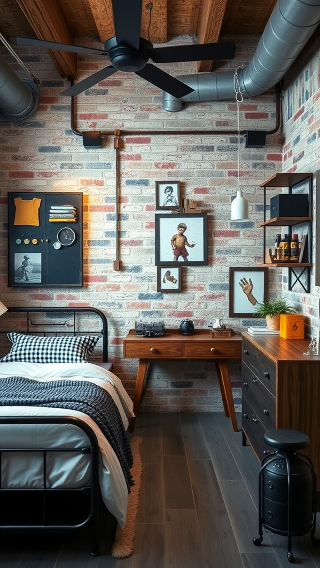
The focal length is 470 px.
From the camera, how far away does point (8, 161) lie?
412 centimetres

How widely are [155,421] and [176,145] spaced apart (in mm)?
2402

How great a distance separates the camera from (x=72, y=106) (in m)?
4.08

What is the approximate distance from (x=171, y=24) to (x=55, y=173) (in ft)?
5.17

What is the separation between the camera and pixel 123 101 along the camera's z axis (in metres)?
4.12

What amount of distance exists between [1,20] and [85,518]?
371 centimetres

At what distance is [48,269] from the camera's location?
411 cm

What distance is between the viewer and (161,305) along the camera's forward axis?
13.7ft

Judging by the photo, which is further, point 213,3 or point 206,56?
point 213,3

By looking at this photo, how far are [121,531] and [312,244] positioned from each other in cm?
219

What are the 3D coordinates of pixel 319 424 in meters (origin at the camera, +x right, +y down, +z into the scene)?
(0.84, 0.74, 2.46)

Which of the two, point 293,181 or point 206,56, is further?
point 293,181

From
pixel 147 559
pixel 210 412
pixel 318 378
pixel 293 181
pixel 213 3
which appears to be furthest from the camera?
pixel 210 412

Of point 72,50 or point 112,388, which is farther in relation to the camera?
point 112,388

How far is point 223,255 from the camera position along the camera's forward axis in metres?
4.15

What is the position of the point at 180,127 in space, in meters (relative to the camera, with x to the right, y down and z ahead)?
(0.18, -1.39, 4.12)

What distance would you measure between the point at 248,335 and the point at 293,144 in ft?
5.34

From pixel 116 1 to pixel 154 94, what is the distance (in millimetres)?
2364

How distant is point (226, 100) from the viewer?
410 cm

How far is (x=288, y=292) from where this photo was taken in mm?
3928

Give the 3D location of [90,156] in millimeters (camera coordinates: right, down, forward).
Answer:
(-612, -1133, 4117)

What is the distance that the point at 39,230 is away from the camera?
410cm

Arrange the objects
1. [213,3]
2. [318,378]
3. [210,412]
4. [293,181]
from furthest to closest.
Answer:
[210,412], [293,181], [213,3], [318,378]
